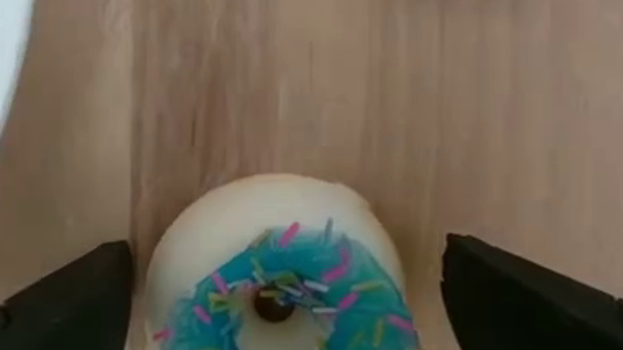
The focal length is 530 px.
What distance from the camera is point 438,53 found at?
0.337 feet

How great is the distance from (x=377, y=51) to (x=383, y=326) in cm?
4.8

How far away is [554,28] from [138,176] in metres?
0.083

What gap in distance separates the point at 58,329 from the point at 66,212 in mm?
31

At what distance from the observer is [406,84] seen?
102 mm

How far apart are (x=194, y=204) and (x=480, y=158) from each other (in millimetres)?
55

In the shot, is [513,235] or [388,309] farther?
[513,235]

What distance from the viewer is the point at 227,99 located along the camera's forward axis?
9.6 centimetres

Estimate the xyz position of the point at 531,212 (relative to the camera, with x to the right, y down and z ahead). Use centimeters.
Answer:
(4.3, 0.7, 11.2)

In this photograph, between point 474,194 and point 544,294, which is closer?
point 544,294

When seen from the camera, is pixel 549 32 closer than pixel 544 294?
No

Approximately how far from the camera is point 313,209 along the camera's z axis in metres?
0.091

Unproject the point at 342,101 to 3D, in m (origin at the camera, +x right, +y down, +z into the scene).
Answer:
(0.005, -0.014, 0.100)

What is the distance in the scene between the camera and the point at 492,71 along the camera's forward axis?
0.105 metres

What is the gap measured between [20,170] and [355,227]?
0.061 m

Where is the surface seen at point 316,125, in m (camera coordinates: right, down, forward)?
(0.001, -0.009, 0.100)

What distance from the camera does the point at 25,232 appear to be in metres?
0.092

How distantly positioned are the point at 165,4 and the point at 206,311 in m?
0.054

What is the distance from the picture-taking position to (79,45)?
89mm

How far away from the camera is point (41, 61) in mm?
88

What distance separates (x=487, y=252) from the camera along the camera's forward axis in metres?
0.101
